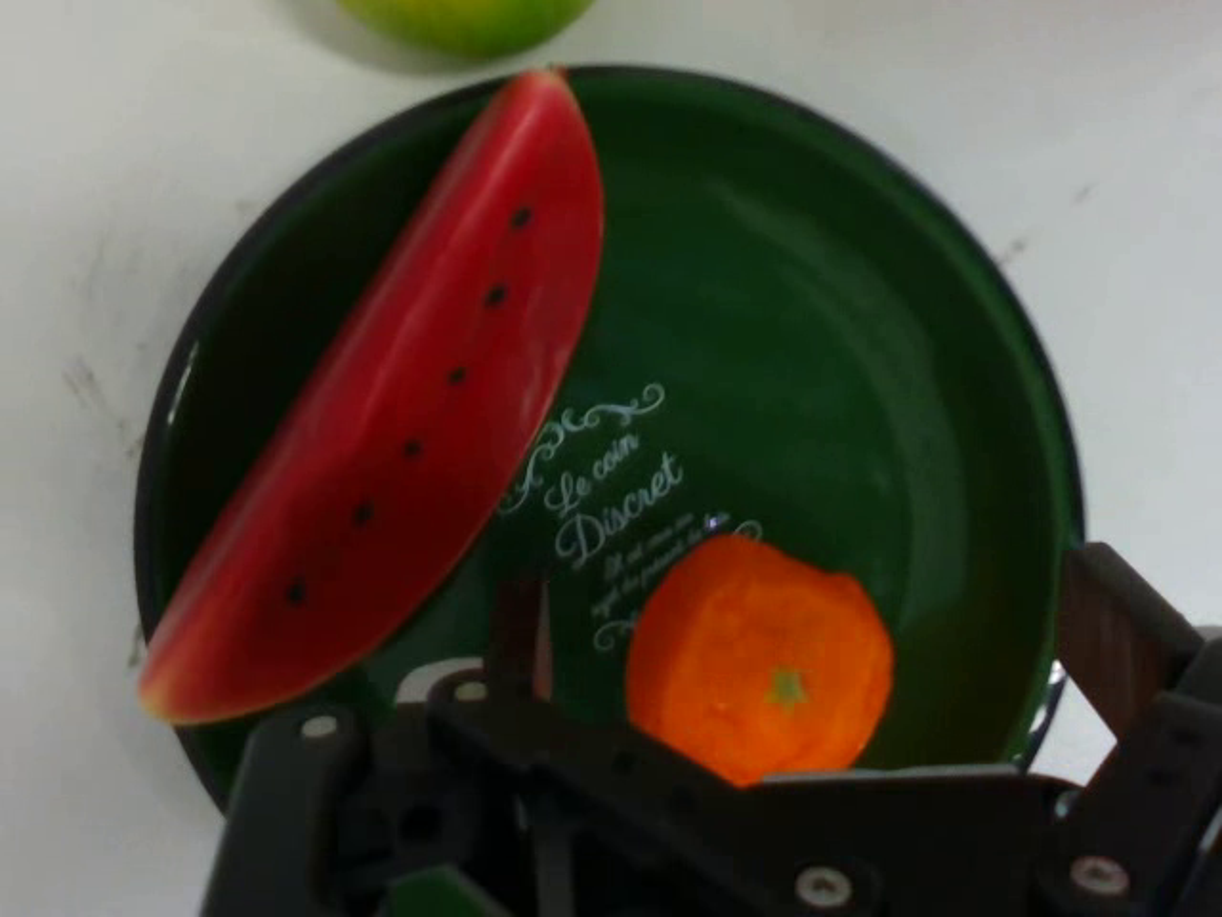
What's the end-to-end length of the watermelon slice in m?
0.144 m
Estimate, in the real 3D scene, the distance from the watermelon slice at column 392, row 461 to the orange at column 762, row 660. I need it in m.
0.090 m
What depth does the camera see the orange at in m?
0.250 m
